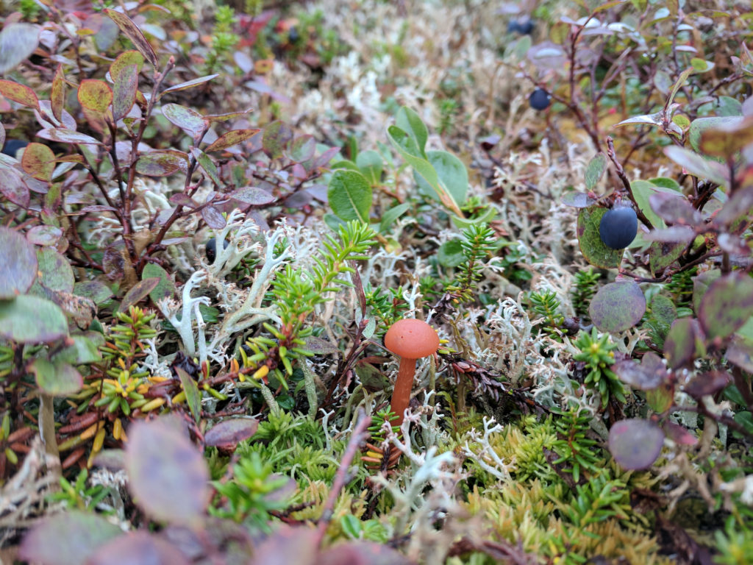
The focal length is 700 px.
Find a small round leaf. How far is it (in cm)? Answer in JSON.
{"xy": [635, 443], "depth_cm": 14.4}
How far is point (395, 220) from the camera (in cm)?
23.4
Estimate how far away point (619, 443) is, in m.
0.145
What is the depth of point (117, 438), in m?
0.156
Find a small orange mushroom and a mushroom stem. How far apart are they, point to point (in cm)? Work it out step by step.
Small orange mushroom: at (408, 352), depth: about 16.3 cm
Mushroom stem: at (403, 388), depth: about 17.7 cm
Offset in the image plane: about 1.1 cm
Depth offset = 17.7 - 16.3 = 1.4 cm
Distance = sqrt(offset in the image plane^2 + depth offset^2) = sqrt(1.1^2 + 1.4^2) = 1.8 cm
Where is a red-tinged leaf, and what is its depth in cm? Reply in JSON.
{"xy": [166, 472], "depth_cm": 11.6}
